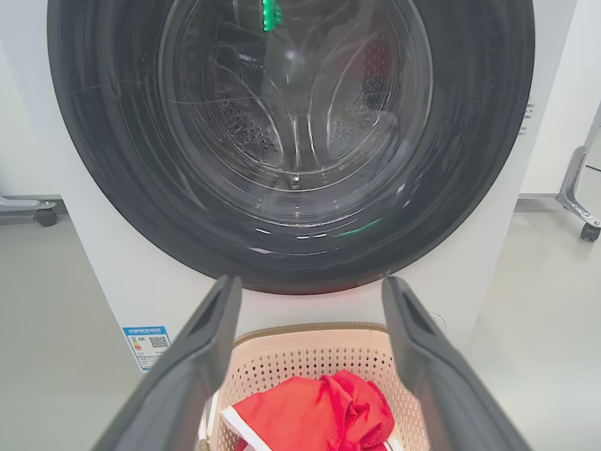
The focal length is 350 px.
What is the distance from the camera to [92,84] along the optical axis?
351mm

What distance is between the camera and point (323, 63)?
15.60 inches

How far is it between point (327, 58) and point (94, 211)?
330 mm

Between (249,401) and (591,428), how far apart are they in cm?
54.2

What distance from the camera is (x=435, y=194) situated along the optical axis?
1.325 feet

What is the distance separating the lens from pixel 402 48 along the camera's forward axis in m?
0.372

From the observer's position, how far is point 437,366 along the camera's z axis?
0.068 metres

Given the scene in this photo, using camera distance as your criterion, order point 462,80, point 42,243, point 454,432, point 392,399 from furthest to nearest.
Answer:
point 42,243, point 392,399, point 462,80, point 454,432

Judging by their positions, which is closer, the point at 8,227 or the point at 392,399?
the point at 392,399

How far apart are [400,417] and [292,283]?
0.868 ft

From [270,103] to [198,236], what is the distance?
179mm

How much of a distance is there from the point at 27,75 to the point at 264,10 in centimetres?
24.9

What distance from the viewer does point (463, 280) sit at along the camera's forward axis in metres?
0.517

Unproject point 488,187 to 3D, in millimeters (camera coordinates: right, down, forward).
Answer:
(216, -43, 393)

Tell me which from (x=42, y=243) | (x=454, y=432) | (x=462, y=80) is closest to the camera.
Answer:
(x=454, y=432)

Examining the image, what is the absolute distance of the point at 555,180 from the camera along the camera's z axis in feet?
3.499

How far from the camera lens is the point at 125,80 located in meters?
0.369

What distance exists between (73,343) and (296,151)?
23.56 inches

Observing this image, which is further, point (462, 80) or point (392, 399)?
point (392, 399)

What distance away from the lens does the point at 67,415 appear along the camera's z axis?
55.5 centimetres

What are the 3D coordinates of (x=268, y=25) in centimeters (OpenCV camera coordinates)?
(-3.1, -20.7, 38.0)

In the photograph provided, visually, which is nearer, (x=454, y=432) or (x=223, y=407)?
(x=454, y=432)

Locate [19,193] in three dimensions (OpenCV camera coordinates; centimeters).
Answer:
(-83.6, -9.6, 108.2)
